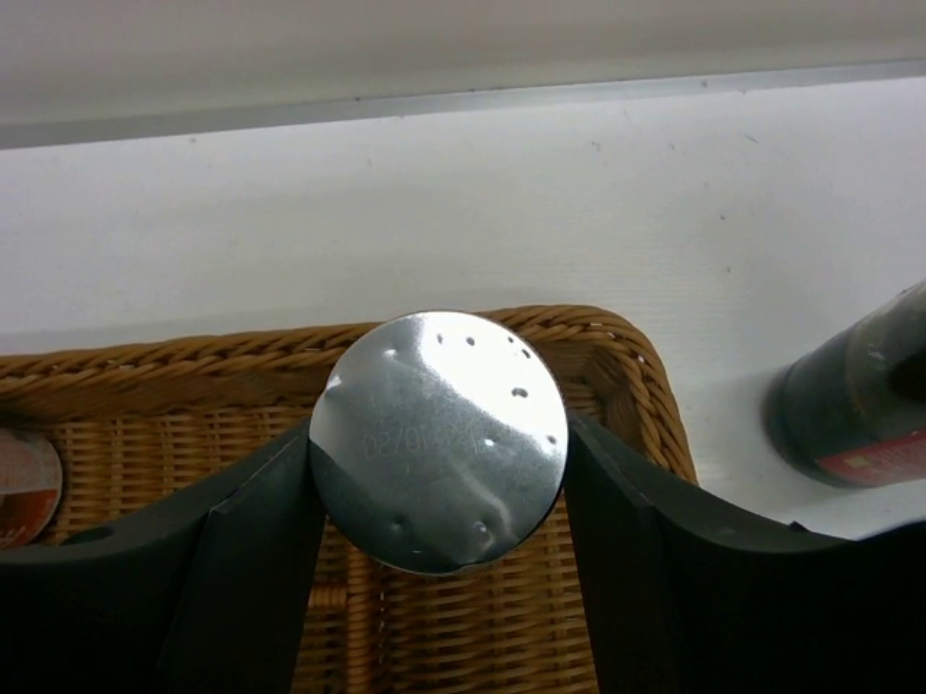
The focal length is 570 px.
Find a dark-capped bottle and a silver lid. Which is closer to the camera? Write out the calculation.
Dark-capped bottle: pixel (847, 408), depth ≈ 21.3 cm
Silver lid: pixel (439, 430), depth ≈ 12.4 cm
Comparison: 12.4 < 21.3
Closer to the camera: silver lid
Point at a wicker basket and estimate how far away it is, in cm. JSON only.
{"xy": [142, 420], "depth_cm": 28.4}
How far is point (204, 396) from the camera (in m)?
0.270
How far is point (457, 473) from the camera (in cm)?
12.1
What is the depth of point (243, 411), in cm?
28.3
